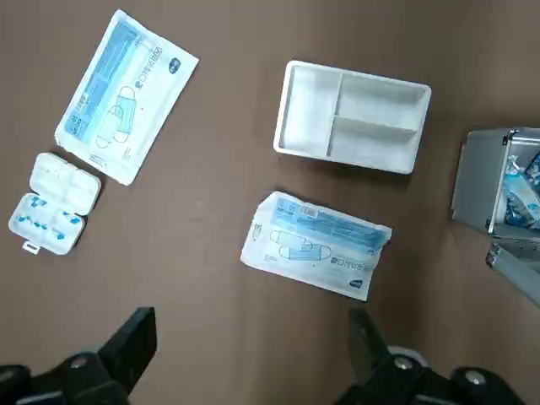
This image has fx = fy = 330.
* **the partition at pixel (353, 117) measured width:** 14.6cm
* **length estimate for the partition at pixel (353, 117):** 23.6cm
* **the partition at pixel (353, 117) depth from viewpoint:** 54.9cm
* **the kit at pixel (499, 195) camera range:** 46.6cm
